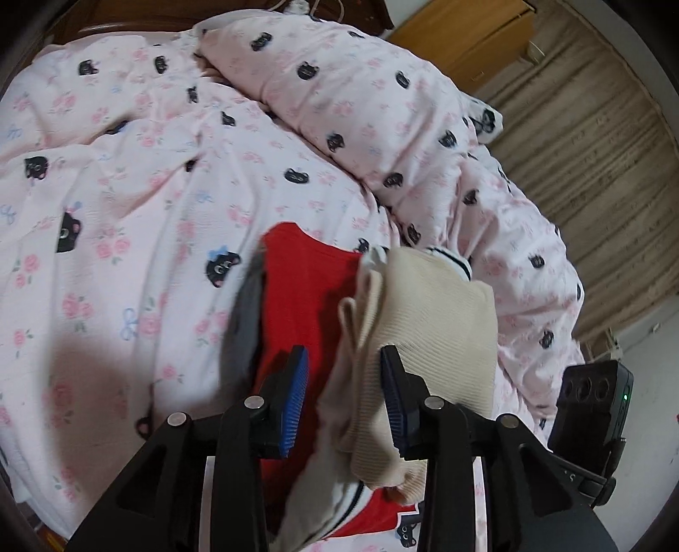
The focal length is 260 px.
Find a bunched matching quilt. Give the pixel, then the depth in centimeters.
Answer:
[360, 105], 29.6 centimeters

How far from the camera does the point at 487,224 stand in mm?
322

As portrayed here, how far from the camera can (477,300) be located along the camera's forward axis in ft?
0.56

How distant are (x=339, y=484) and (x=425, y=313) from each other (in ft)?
0.33

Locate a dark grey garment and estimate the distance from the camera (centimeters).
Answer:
(246, 322), 14.4 centimeters

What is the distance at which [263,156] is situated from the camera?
0.778ft

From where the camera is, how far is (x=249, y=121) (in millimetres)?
249

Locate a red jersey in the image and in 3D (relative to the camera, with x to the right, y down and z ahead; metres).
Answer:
[305,297], at (-0.020, 0.006, 0.150)

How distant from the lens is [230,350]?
0.477 feet

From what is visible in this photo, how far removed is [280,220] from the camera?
213mm

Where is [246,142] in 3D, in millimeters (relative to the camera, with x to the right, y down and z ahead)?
(-97, -151, 230)

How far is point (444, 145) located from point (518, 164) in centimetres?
169.2

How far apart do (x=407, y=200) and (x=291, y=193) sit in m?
0.18

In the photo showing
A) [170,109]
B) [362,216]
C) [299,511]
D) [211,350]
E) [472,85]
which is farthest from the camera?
[472,85]

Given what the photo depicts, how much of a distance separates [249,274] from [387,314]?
0.10 m

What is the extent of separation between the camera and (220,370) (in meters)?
0.13

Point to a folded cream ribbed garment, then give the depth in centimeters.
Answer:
(433,322), 14.0 centimeters

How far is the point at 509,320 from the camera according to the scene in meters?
0.38

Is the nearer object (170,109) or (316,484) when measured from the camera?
(316,484)

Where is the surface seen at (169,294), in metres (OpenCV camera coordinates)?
(-0.096, 0.004, 0.125)

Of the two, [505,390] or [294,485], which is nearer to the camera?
[294,485]
